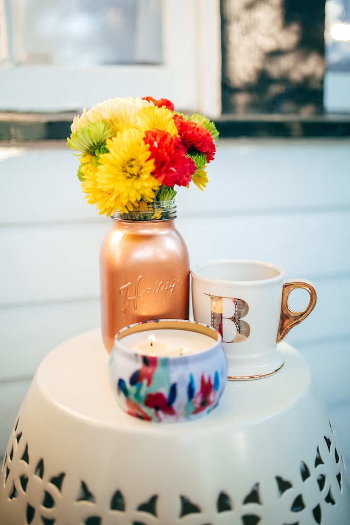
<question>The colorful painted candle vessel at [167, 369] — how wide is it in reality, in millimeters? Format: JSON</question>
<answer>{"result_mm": 104}</answer>
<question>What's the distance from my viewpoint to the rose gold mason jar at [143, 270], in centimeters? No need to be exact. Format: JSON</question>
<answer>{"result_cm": 54}</answer>
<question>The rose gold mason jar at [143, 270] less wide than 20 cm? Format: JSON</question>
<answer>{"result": true}</answer>
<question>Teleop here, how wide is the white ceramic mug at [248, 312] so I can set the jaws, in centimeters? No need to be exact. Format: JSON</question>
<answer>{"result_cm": 11}</answer>
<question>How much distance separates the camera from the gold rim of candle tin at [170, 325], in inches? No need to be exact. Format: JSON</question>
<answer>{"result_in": 22}</answer>
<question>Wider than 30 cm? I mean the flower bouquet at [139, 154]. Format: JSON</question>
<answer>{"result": false}</answer>
